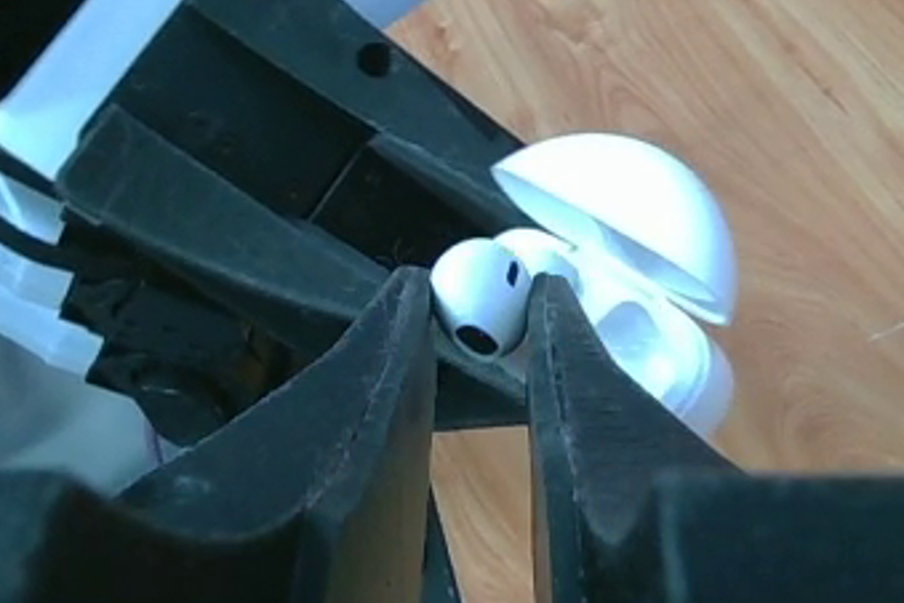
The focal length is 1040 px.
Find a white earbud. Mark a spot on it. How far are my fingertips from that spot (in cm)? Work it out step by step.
Where the fingertips would meet: pixel (483, 300), depth ≈ 14.9 cm
White earbud: pixel (478, 284), depth ≈ 13.8 cm
Ahead = object depth - fingertip depth = 13.8 - 14.9 = -1.1 cm
Right of the fingertips ≈ 0.0 cm
Down from the fingertips ≈ -0.4 cm
Straight-line distance = sqrt(ahead^2 + right^2 + down^2) = sqrt((-1.1)^2 + 0.0^2 + (-0.4)^2) = 1.2 cm
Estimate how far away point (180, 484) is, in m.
0.07
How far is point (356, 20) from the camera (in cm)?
22.0
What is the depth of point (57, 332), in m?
0.40
